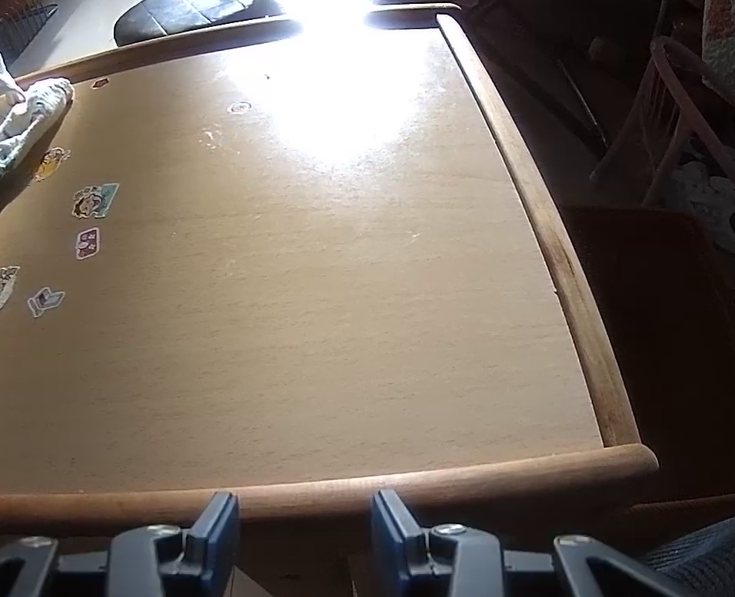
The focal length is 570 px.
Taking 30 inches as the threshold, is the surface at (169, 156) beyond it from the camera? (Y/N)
N.
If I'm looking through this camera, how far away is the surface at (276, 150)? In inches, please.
It's about 12.4 inches away.
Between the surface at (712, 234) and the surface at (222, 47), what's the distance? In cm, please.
It's about 64.3 centimetres.
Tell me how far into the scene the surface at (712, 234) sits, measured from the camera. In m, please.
0.674 metres, roughly.
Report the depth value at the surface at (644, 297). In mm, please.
It's roughly 635 millimetres from the lens.
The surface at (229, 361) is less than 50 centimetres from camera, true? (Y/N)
Y.
